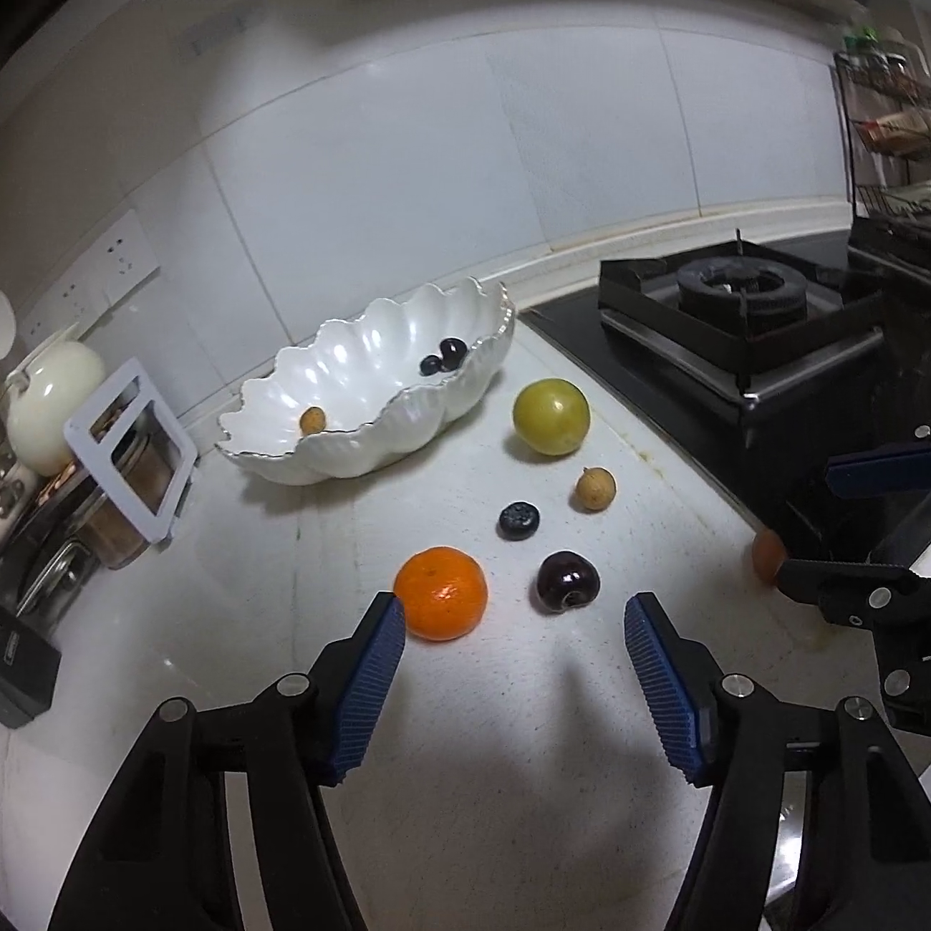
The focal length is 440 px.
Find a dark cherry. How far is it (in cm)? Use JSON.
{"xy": [568, 580], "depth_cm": 18.9}
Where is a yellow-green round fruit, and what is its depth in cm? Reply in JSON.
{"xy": [548, 415], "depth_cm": 25.4}
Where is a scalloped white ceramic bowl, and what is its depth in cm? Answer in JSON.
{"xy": [358, 369], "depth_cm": 44.5}
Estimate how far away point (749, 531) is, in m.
0.200
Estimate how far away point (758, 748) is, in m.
0.056
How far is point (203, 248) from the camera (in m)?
0.352
